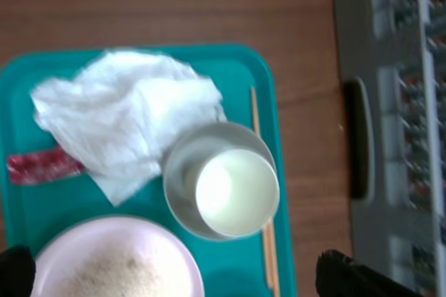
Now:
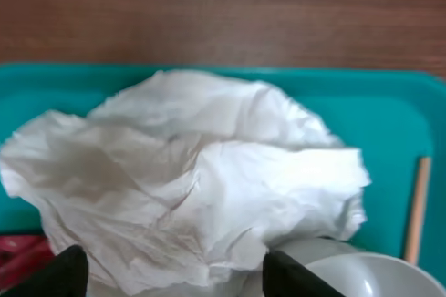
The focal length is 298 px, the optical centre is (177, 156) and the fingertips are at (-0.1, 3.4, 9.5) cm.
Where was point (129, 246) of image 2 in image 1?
[103, 139]
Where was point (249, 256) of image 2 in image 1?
[168, 139]
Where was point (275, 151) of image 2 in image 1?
[171, 81]
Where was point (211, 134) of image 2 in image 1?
[139, 78]
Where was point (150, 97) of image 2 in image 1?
[105, 65]
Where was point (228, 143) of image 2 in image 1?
[148, 81]
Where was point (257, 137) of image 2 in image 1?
[163, 78]
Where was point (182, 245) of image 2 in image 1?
[131, 131]
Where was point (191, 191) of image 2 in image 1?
[133, 104]
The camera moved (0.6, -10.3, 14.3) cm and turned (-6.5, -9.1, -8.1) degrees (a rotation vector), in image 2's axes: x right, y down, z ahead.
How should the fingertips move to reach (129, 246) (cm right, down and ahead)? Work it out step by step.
In image 1: (103, 139)
Lens distortion: small
With the camera's turn undone = (103, 139) rotated by (6.5, 9.1, 8.1) degrees = (156, 99)
Parallax in y = 99 − 246 = -147 px
Pixels from centre = 99 − 156 = -57 px
Depth = (focal length × move down − pixels from centre × move ahead) / parallax = (298 × (-10.3) − (-57) × 14.3) / (-147) = (-3069.4 − (-815.1)) / (-147) = -2254.3 / (-147) = 15.3 cm
Right of the camera = (x − centre x) × depth / focal length = (129 − 177) × 15.3 / 298 = -2.5 cm
Down from the camera = (y − centre y) × depth / focal length = (246 − 156) × 15.3 / 298 = 4.6 cm
From the fingertips = (right, down, depth) − fingertips = (-2.5, 4.6, 15.3) − (-0.1, 3.4, 9.5) = (-2.4, 1.2, 5.8) cm
If I closed now, would that point be between the fingertips? no
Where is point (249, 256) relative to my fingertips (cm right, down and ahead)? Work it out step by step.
In image 1: (168, 139)
Lens distortion: small
With the camera's turn undone = (168, 139) rotated by (6.5, 9.1, 8.1) degrees = (221, 107)
Parallax in y = 107 − 256 = -149 px
Pixels from centre = 107 − 156 = -49 px
Depth = (focal length × move down − pixels from centre × move ahead) / parallax = (298 × (-10.3) − (-49) × 14.3) / (-149) = (-3069.4 − (-700.7)) / (-149) = -2368.7 / (-149) = 15.9 cm
Right of the camera = (x − centre x) × depth / focal length = (249 − 177) × 15.9 / 298 = 3.8 cm
Down from the camera = (y − centre y) × depth / focal length = (256 − 156) × 15.9 / 298 = 5.3 cm
From the fingertips = (right, down, depth) − fingertips = (3.8, 5.3, 15.9) − (-0.1, 3.4, 9.5) = (3.9, 1.9, 6.4) cm
If I closed now, would that point be between the fingertips? no
